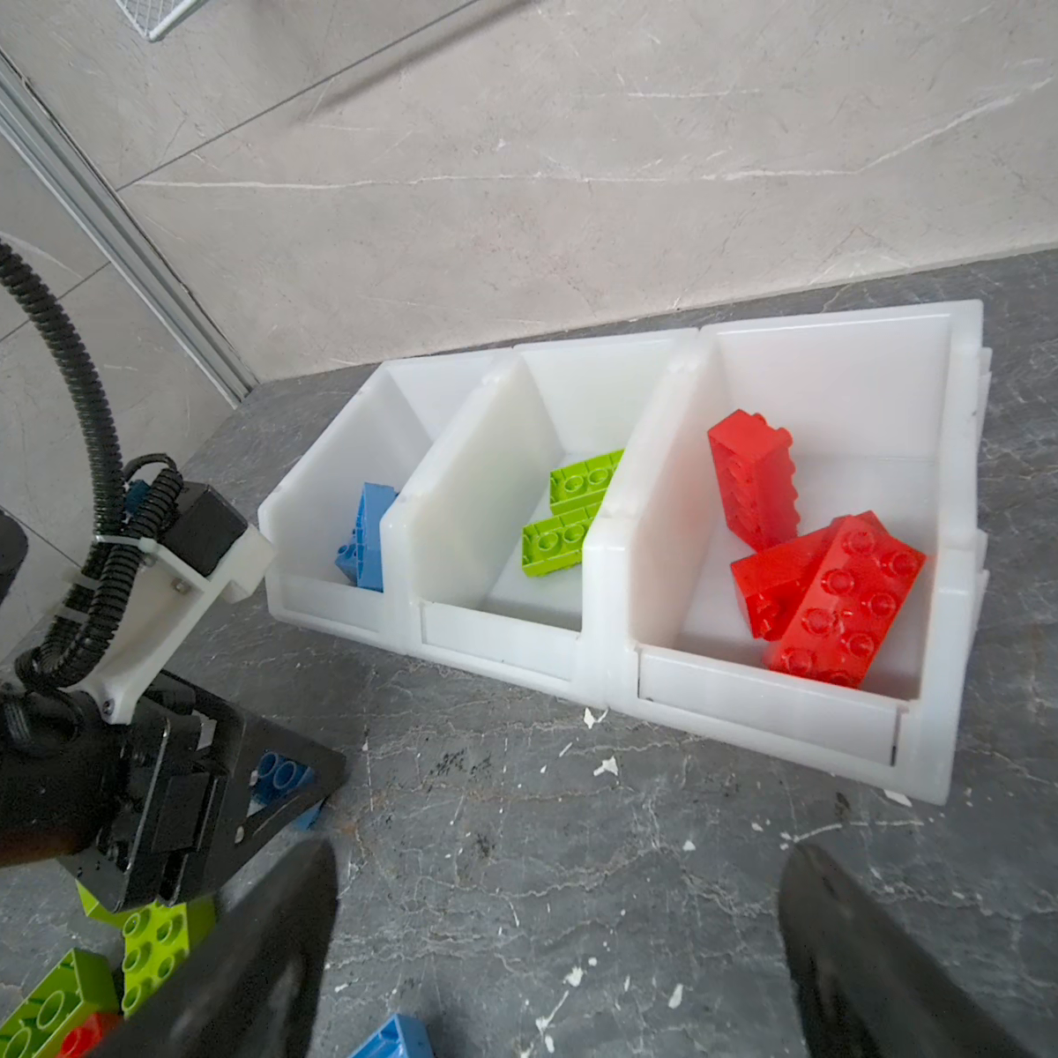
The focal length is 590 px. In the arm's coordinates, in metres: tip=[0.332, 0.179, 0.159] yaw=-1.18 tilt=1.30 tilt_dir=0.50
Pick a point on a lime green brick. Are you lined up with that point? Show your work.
Lime green brick: at (76, 989)
Spot straight below the gripper: (716, 1034)
Offset right in the picture ≈ -0.287 m
Offset up in the picture ≈ 0.030 m
Picture right, in the arm's axes = (cos(yaw), sin(yaw)) = (cos(-1.18), sin(-1.18)) = (0.381, -0.925)
Picture up, in the arm's axes = (-sin(yaw), cos(yaw)) = (0.925, 0.381)
Move = offset right × picture right + offset up × picture up = -0.287 × (0.381, -0.925) + 0.030 × (0.925, 0.381) = (-0.082, 0.277) m
Target = tip + move = (0.332, 0.179) + (-0.082, 0.277) = (0.250, 0.456) m
Length of the move = √((-0.082)² + 0.277²) = 0.289 m
Lined up (within 0.02 m)? 0.289 ≥ 0.02, so no
